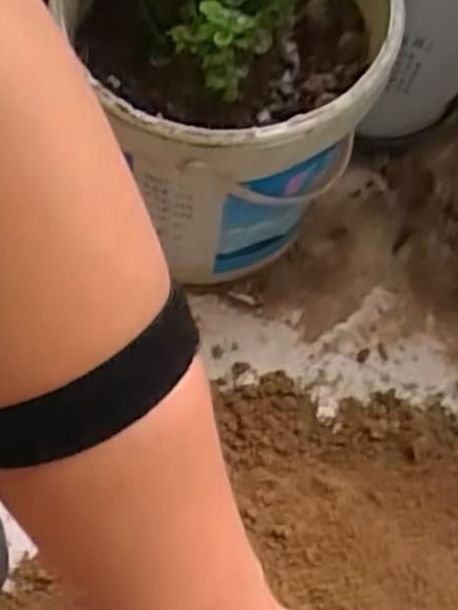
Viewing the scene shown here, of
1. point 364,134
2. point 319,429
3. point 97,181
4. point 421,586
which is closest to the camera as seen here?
point 97,181

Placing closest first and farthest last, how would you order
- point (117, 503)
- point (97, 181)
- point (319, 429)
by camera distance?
1. point (97, 181)
2. point (117, 503)
3. point (319, 429)

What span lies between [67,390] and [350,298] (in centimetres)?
43.8

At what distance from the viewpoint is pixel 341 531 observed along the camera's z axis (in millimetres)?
451

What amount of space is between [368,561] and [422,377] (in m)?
0.187

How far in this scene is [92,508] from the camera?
204 millimetres

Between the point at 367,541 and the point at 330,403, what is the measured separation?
0.137m

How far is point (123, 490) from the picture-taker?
20.3 cm

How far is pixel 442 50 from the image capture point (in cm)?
57.4

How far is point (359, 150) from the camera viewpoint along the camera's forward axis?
652mm

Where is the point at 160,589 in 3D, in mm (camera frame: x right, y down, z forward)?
(-20, 85, 217)

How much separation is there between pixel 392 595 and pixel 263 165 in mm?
252

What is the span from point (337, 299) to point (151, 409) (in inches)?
16.29

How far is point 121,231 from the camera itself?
7.43 inches

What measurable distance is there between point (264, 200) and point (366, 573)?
0.233 metres

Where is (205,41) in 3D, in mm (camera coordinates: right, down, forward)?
(-16, -149, 470)

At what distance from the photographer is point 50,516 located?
0.685 feet

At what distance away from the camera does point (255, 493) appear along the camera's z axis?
48.0cm

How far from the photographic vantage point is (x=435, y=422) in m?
0.558

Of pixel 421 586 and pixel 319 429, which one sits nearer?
pixel 421 586

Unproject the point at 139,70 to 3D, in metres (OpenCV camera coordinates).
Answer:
(-0.060, -0.149, 0.520)

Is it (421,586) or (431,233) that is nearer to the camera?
(421,586)

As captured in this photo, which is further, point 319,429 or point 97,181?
point 319,429
